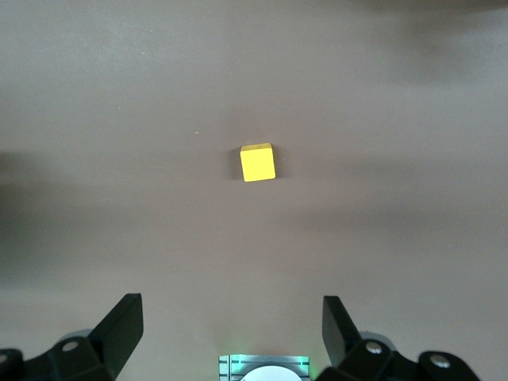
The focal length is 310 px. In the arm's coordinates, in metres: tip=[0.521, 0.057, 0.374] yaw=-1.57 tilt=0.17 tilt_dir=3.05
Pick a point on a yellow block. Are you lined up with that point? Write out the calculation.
Yellow block: pixel (256, 156)
Where the gripper would land: (249, 170)
Gap right in the picture ~ 0.011 m
Gap up in the picture ~ 0.021 m
Picture right, in the arm's axes = (cos(yaw), sin(yaw)) = (cos(-1.57), sin(-1.57)) = (0.001, -1.000)
Picture up, in the arm's axes = (-sin(yaw), cos(yaw)) = (1.000, 0.001)
Move = gap right * picture right + gap up * picture up = 0.011 * (0.001, -1.000) + 0.021 * (1.000, 0.001) = (0.021, -0.011) m
Target = tip + move = (0.521, 0.057) + (0.021, -0.011) = (0.542, 0.046) m
Distance to move = sqrt(0.021**2 + (-0.011)**2) = 0.024 m
Lined up (within 0.02 m)? 0.024 >= 0.02, so no
